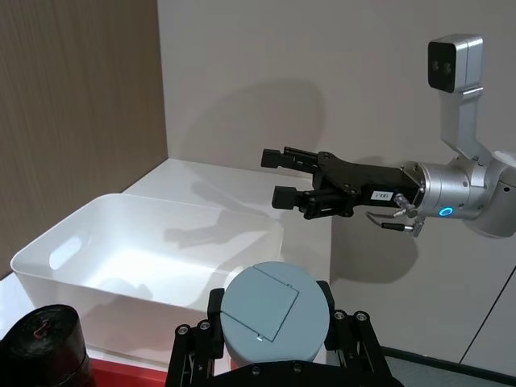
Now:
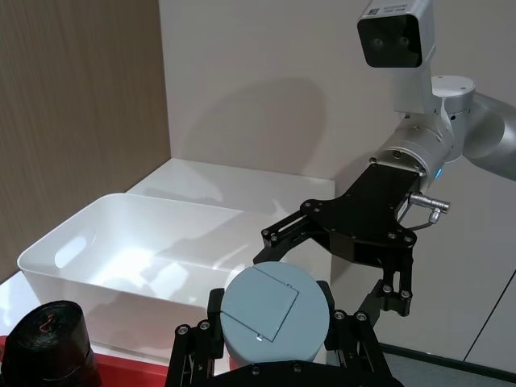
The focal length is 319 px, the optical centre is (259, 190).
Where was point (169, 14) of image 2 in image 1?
[168, 13]
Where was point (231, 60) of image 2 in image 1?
[230, 60]
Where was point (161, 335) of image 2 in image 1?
[158, 338]
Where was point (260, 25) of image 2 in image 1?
[259, 25]
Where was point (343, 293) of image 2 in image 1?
[343, 294]
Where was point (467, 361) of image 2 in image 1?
[463, 364]
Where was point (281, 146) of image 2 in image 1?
[280, 147]
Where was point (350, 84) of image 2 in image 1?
[349, 85]
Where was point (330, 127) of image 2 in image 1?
[329, 129]
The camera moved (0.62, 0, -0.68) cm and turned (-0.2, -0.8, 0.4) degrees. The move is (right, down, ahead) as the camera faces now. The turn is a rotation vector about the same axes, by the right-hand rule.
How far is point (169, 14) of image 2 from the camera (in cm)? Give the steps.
In image 1: (168, 13)
Lens distortion: small
With the camera's turn undone = (168, 13) rotated by (0.2, 0.8, -0.4) degrees = (171, 13)
Shift in x = 171 - 169 = 2 px, too small to triangulate
Depth by eye ~ 78.3 cm
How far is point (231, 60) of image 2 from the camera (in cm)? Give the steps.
In image 1: (230, 60)
Lens distortion: small
With the camera's turn undone = (230, 60) rotated by (0.2, 0.8, -0.4) degrees = (234, 59)
Shift in x = 234 - 231 = 3 px, too small to triangulate
Depth by eye ~ 80.2 cm
